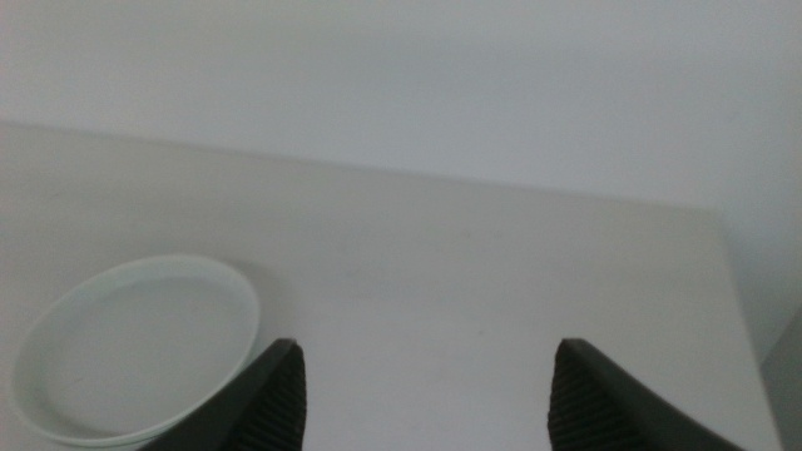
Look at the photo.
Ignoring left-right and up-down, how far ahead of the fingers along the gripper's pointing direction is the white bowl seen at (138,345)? 317 mm
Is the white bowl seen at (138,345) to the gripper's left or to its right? left
